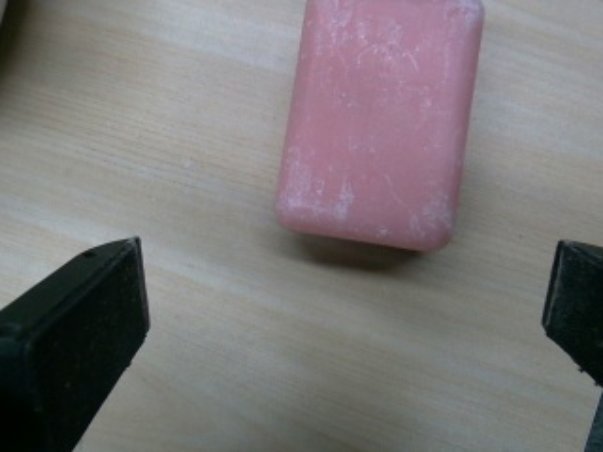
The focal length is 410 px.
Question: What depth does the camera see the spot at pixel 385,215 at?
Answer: 11.3 centimetres

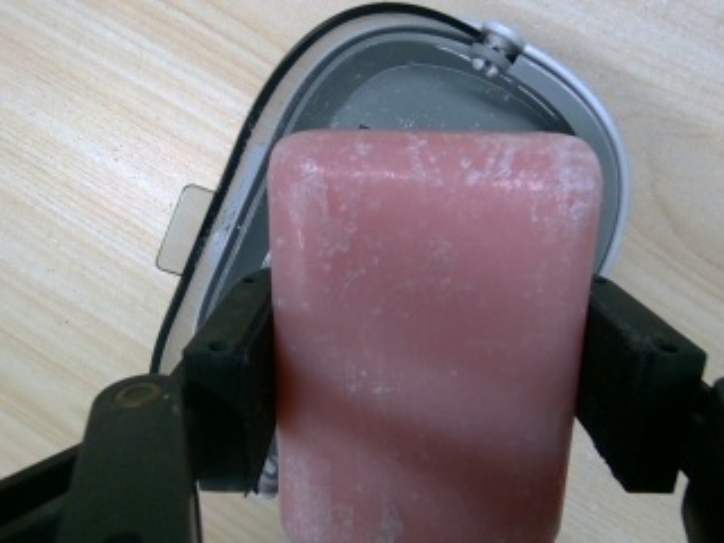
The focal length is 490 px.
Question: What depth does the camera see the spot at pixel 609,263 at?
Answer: 14.9 centimetres

